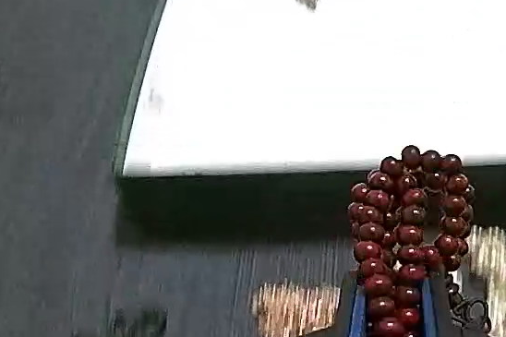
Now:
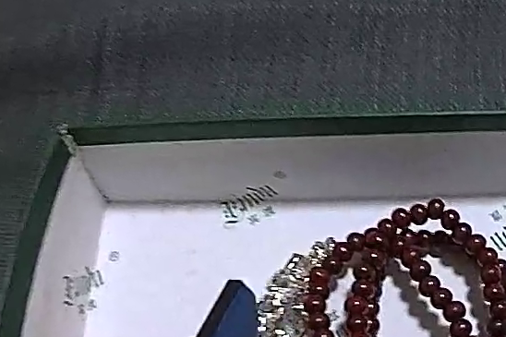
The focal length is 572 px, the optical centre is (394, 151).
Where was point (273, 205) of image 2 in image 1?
out of view
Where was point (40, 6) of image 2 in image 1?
out of view
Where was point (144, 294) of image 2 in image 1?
out of view
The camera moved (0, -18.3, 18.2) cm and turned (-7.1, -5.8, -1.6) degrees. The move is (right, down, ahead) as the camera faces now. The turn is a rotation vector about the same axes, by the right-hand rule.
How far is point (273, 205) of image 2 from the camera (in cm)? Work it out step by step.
Same point in image 1: out of view, so can't triangulate
Depth ~ 16.3 cm
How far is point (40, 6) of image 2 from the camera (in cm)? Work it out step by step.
Same point in image 1: out of view, so can't triangulate
Depth ~ 23.7 cm
